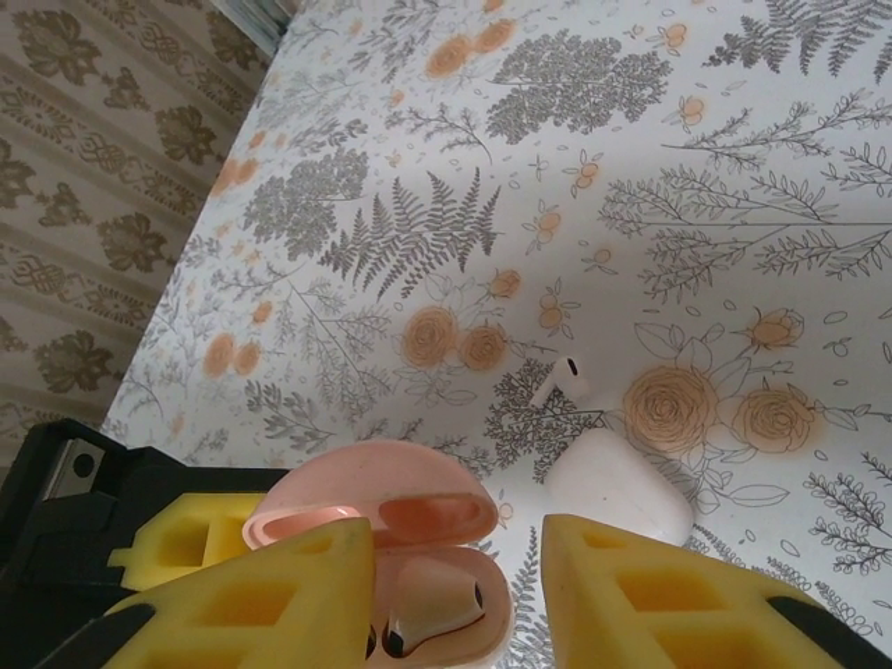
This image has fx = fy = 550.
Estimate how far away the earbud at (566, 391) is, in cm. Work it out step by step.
True span ≈ 2.0 cm
Opposite edges: (546, 378), (579, 399)
Apparent span = √((579 − 546)² + (399 − 378)²) = 39 px
Depth = focal length × true span / apparent span = 550 × 2.0 / 39 = 28.2 cm
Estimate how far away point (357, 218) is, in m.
0.417
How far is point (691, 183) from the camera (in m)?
0.276
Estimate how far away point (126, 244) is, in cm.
59.5
